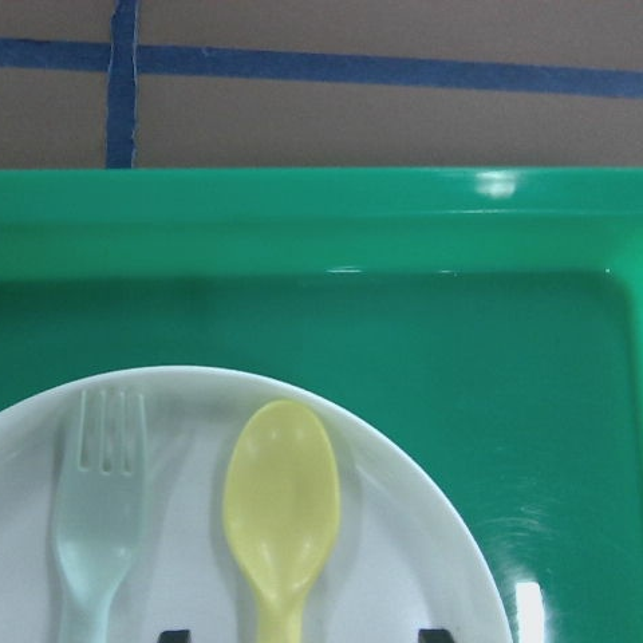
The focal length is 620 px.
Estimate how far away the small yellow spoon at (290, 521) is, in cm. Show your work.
Physical size ≈ 3.3 cm
Endpoints: (223, 521), (340, 521)
Size in pixels = 340 - 223 = 117 px
Distance from the camera = focal length × physical size / size in pixels = 620 × 3.3 / 117 = 17.5 cm
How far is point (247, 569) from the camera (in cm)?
17.4
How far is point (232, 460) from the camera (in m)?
0.177
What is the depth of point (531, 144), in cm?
21.2
